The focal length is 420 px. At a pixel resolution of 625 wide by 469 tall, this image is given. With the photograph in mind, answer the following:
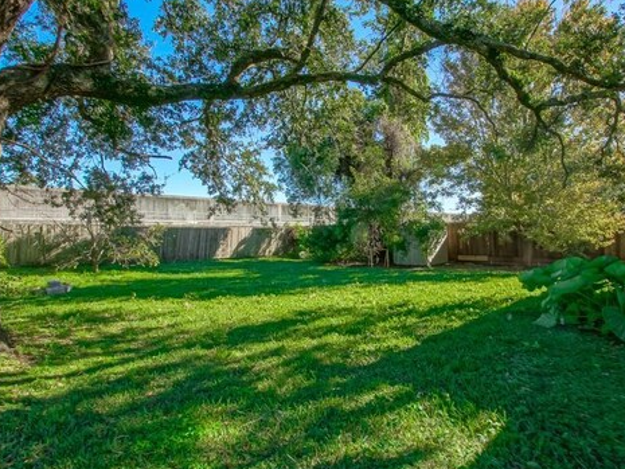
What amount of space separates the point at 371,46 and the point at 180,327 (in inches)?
201

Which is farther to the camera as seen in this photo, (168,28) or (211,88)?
(168,28)

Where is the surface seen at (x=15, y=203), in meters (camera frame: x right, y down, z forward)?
(-8.18, -0.89, 12.32)

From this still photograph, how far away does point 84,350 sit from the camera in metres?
4.20

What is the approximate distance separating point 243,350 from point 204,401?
3.75 feet

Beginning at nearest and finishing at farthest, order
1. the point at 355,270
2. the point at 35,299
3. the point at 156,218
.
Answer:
the point at 35,299
the point at 355,270
the point at 156,218

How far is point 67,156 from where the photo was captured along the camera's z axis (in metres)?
6.37

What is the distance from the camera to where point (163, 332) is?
4.80 metres

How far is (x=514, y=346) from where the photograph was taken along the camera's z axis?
3.76 m

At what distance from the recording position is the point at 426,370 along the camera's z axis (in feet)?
10.6

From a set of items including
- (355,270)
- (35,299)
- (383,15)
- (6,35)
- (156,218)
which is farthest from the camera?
(156,218)

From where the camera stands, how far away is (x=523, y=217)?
407 inches

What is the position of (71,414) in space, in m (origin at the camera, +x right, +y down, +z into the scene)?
(-1.44, 1.08, 2.72)

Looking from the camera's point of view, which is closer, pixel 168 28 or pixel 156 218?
pixel 168 28

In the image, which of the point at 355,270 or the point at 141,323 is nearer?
the point at 141,323

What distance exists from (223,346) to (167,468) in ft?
6.84

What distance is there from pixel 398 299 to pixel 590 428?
4213 millimetres

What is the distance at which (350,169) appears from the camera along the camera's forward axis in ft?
48.0

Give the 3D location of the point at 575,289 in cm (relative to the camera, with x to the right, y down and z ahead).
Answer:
(271, 56, 413)

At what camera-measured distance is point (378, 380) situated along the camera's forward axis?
304cm

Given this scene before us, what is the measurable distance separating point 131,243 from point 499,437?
577cm

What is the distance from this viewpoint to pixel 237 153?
7.15m

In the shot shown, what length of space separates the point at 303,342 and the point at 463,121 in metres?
9.40
